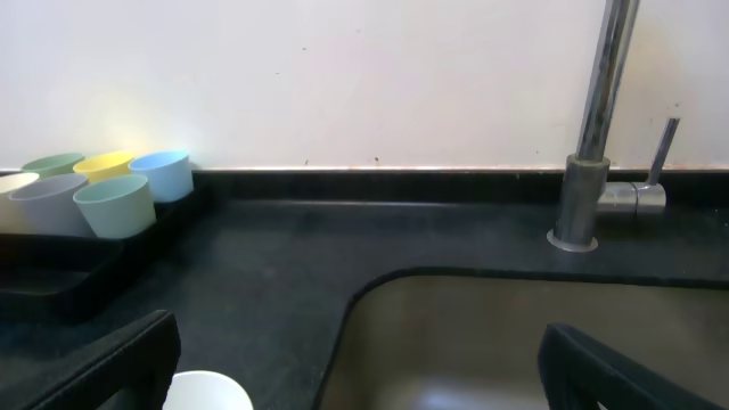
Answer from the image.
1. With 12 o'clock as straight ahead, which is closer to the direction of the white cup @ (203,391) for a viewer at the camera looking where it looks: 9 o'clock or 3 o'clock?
9 o'clock
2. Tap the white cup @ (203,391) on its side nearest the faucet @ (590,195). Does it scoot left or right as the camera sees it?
left
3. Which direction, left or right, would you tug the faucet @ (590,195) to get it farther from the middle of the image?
right
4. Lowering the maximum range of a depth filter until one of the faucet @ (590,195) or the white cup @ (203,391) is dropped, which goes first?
the faucet
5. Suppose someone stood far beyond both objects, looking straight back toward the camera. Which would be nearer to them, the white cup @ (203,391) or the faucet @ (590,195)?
the faucet
